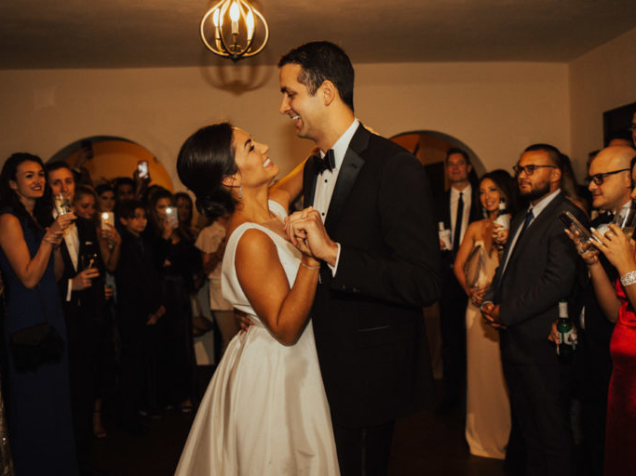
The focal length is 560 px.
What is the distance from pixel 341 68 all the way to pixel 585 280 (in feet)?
5.79

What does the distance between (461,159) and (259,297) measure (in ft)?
12.7

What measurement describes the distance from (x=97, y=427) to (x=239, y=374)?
3.19m

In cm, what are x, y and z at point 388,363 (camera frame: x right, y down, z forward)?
(21, 38, 166)

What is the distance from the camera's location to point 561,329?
272cm

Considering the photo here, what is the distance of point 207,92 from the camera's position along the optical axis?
21.0ft

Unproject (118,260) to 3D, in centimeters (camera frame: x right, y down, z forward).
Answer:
(-159, 18, 447)

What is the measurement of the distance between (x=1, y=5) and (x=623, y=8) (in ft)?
16.6

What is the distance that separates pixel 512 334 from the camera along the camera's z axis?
2.98 m

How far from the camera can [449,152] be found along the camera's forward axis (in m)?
5.33

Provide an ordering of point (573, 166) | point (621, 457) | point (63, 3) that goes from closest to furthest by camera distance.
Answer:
point (621, 457) → point (63, 3) → point (573, 166)

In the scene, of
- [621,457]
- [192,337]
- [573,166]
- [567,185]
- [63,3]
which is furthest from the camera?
[573,166]

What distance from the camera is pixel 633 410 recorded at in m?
2.20

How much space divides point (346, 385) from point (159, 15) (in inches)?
159

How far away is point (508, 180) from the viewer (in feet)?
13.4

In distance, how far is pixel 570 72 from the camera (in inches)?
254

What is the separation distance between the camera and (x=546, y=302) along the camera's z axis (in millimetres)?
2805

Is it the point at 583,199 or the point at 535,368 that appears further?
the point at 583,199

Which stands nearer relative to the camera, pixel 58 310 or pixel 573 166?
pixel 58 310

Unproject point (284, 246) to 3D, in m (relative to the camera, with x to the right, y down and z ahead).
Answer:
(-0.12, 0.03, 1.96)

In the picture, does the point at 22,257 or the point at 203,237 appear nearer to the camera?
the point at 22,257

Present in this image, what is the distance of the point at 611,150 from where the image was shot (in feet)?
9.22

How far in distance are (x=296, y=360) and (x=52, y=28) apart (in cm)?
446
